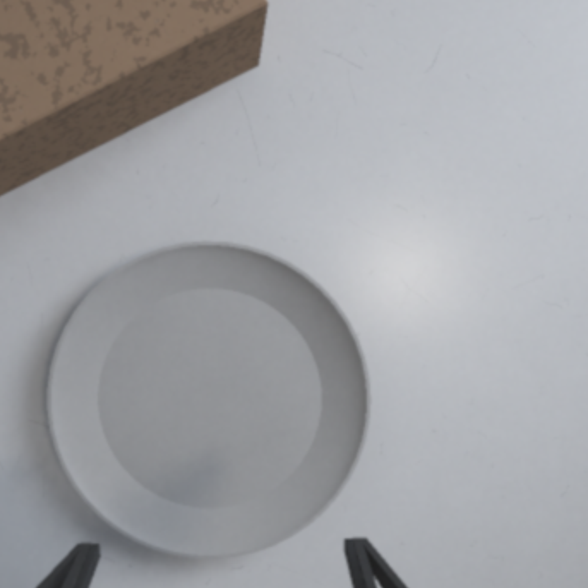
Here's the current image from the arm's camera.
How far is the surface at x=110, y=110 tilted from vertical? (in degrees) 0
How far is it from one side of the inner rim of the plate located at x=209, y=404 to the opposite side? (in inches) 5
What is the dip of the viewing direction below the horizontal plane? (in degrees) 84
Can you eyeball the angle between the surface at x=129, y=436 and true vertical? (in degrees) 90
